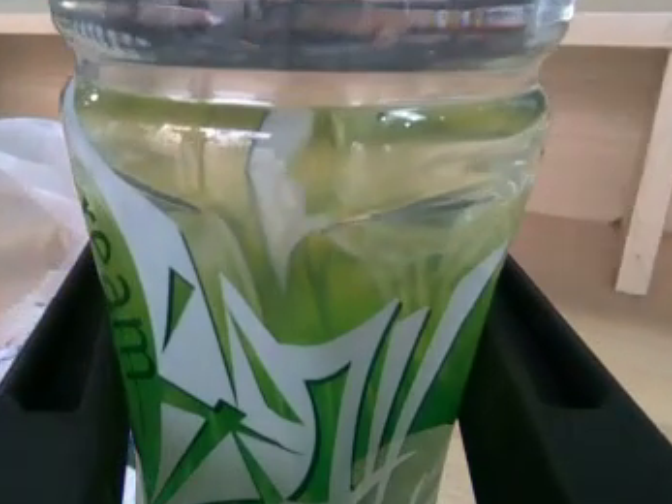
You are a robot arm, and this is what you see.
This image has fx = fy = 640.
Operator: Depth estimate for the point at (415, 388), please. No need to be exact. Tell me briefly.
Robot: That's 9 centimeters.
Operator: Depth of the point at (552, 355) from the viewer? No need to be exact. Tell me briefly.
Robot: Roughly 9 centimeters from the viewpoint.
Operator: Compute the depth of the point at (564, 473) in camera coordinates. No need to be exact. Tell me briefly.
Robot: The camera is 7 centimeters from the point at (564, 473).
